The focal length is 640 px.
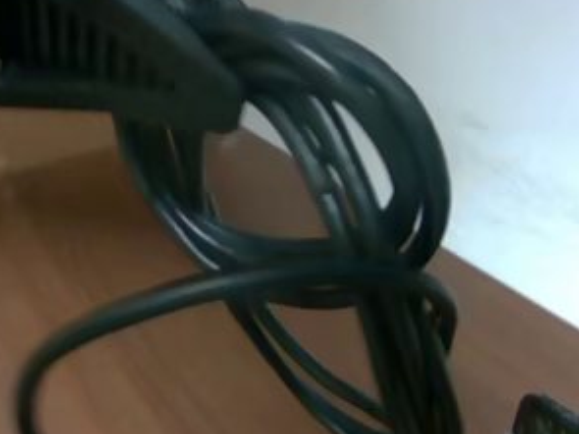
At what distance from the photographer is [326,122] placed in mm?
126

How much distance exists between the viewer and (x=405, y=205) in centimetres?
13.0

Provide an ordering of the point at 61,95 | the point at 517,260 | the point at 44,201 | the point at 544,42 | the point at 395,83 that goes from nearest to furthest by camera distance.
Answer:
the point at 395,83, the point at 61,95, the point at 544,42, the point at 517,260, the point at 44,201

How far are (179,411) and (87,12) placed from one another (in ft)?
1.630

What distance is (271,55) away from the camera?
0.125 meters

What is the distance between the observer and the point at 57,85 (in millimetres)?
144

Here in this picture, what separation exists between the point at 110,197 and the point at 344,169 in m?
0.810

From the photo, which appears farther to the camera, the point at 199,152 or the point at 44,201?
the point at 44,201

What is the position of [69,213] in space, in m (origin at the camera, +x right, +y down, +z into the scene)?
(-0.303, -0.005, 0.854)

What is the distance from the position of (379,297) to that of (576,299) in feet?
2.052

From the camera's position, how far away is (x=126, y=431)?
545mm

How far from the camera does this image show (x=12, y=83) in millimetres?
145

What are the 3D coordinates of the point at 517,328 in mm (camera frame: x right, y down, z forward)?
(236, 117, 694)

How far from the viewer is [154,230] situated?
2.706 ft

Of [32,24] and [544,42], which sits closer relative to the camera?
[32,24]

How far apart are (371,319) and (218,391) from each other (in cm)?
48.1

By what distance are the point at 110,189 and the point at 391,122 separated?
844mm

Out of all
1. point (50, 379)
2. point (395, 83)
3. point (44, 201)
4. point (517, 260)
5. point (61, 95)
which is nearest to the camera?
point (395, 83)

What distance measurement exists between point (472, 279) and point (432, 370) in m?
0.649

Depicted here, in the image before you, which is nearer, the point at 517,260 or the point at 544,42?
the point at 544,42

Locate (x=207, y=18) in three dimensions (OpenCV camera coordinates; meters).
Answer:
(-0.017, -0.042, 0.132)

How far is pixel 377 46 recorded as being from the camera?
2.687ft

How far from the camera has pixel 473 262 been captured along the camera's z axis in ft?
2.585
